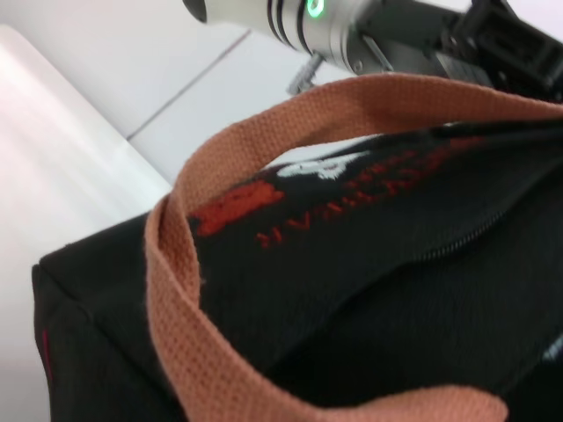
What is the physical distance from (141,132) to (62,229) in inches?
12.58

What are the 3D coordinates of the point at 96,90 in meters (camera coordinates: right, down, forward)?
(-0.251, -0.160, 0.706)

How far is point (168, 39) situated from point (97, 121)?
14.0cm

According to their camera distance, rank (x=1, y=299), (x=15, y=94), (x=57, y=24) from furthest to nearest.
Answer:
(x=57, y=24) > (x=15, y=94) > (x=1, y=299)

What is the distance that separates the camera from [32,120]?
1.717 ft

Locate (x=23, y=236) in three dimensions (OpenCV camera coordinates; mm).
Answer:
(-188, 18, 382)

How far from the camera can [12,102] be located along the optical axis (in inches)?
20.05

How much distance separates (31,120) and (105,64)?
20.4cm

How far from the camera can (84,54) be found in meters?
0.689

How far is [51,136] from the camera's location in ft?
1.752

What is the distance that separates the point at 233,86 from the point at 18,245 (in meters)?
0.418

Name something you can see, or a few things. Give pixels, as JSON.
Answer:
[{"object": "zipper", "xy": [464, 240]}, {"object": "orange handle", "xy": [265, 132]}]

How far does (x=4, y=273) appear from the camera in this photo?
1.107ft

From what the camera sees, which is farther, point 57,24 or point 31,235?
point 57,24

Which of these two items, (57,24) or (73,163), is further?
(57,24)

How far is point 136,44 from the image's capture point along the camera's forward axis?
69.0cm

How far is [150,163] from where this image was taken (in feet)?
2.455

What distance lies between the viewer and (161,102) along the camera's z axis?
0.720 metres
